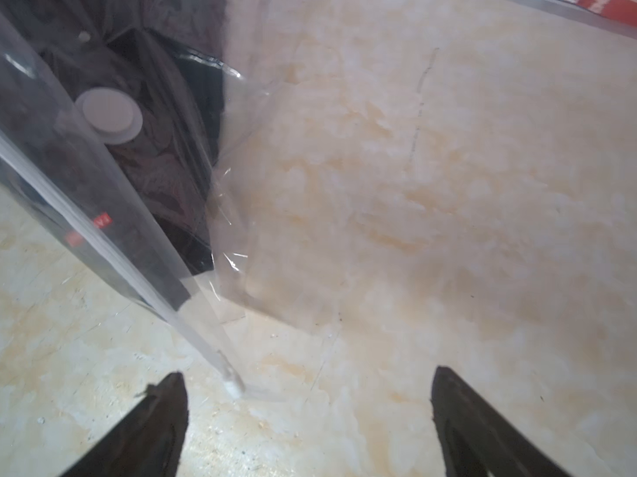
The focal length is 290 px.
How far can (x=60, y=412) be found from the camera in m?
0.259

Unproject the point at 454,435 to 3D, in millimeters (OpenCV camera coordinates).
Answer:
(41, 56, 93)

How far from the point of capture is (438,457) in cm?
26.3

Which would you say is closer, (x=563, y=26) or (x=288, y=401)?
(x=288, y=401)

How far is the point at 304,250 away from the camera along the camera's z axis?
0.299 metres

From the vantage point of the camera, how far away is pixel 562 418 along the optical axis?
10.76 inches

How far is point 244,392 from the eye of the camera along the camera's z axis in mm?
268

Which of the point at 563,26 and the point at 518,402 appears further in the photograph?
the point at 563,26

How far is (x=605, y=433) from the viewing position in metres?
0.272

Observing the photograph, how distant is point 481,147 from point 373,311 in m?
0.208

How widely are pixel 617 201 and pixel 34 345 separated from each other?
60.1cm

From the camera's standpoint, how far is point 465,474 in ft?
0.280

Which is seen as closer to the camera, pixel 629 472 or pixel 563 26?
pixel 629 472

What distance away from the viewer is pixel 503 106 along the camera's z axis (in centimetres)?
34.4

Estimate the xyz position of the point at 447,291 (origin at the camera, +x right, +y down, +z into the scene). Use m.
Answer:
(0.125, 0.048, 0.295)

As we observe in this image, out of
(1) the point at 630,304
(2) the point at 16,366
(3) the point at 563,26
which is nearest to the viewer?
(2) the point at 16,366

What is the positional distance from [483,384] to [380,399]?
0.094 metres

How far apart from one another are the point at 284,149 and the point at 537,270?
0.282 m

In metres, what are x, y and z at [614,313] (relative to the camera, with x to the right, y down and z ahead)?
(0.280, 0.066, 0.295)

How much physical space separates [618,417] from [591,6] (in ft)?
1.473

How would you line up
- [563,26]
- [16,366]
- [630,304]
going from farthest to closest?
[563,26] > [630,304] > [16,366]

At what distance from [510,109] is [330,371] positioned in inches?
13.14

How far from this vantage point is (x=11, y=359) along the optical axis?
0.875 feet
